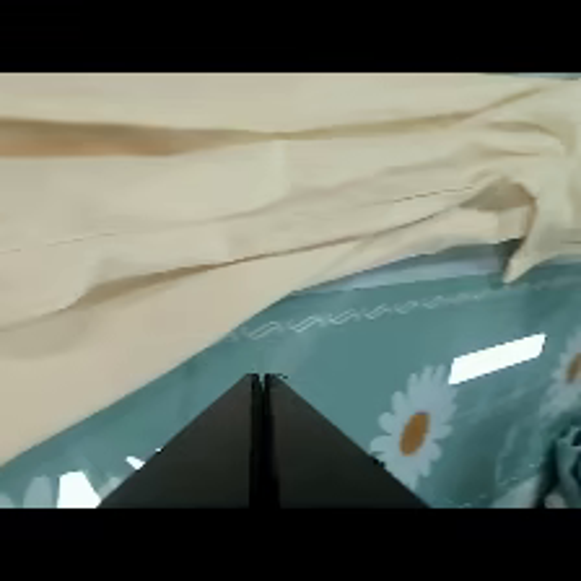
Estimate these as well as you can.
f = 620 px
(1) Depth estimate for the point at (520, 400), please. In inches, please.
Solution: Roughly 25.0in.
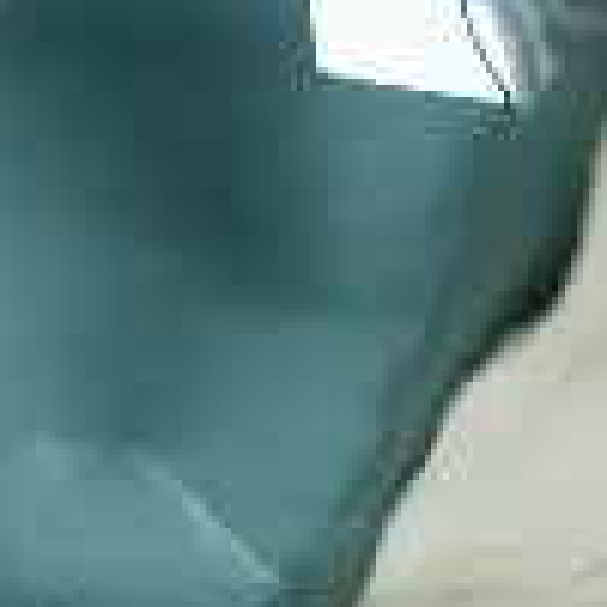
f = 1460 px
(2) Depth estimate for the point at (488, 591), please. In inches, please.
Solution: Roughly 9.9in.
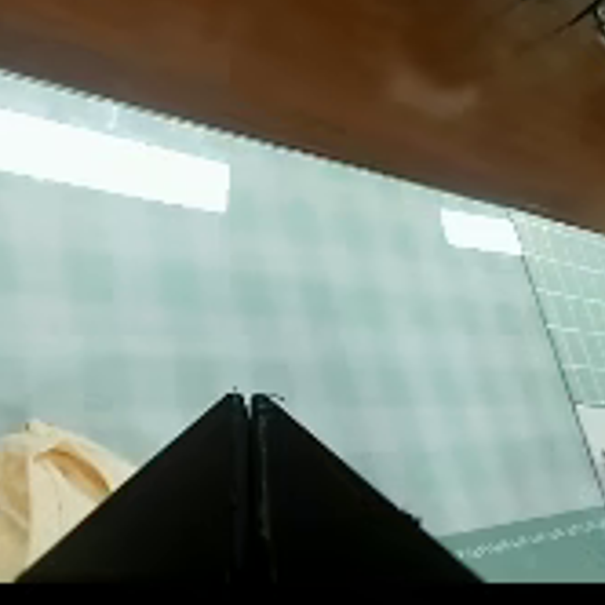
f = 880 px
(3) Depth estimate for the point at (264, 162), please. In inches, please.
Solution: Roughly 30.8in.
